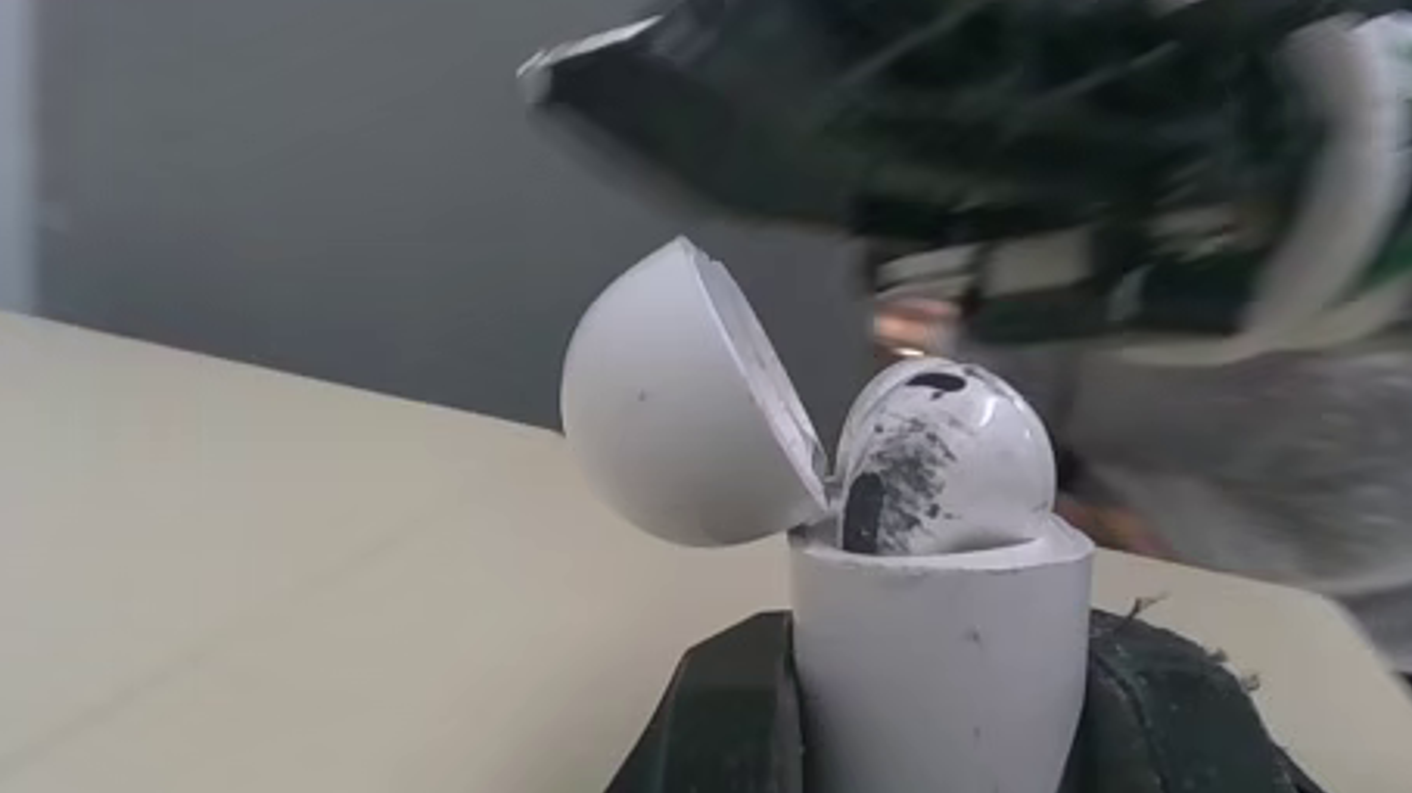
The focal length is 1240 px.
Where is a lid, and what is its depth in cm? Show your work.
Pixel: (692, 396)
Opposite edges: (612, 283), (747, 542)
Size in the image = sqrt((747 - 612)^2 + (542 - 283)^2) = 292 px
True size: about 1.9 cm
Distance from the camera = focal length * true size / size in the image = 1240 * 1.9 / 292 = 8.1 cm
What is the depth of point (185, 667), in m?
0.334
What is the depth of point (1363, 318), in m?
0.212
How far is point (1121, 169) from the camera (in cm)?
15.5
